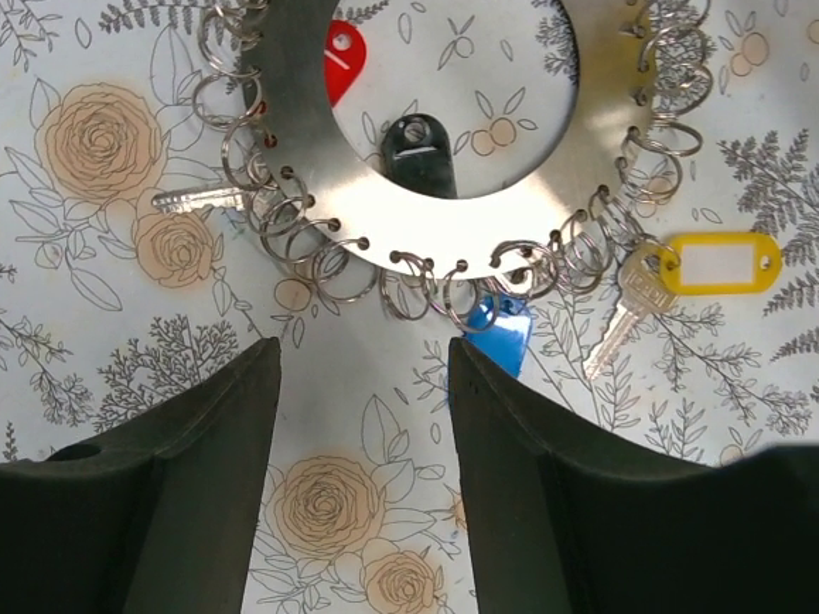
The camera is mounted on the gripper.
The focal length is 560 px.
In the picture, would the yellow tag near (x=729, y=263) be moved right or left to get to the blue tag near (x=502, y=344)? Left
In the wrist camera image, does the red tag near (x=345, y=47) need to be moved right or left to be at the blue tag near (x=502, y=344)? Right
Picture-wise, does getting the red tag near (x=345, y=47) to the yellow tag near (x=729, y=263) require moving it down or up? Down
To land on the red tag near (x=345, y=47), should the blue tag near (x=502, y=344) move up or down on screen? Up
